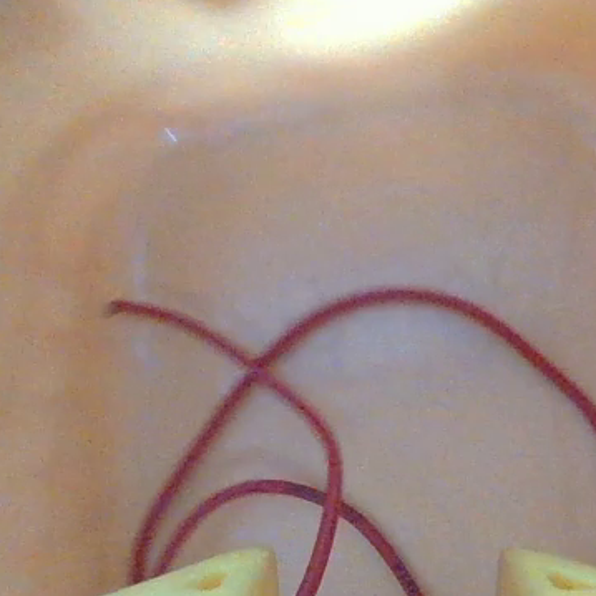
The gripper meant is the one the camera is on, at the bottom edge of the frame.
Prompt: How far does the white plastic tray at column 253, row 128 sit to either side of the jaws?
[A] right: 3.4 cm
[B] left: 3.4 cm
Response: B

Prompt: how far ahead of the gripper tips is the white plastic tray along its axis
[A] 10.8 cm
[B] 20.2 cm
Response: A

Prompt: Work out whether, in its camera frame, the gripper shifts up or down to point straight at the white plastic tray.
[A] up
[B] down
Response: A

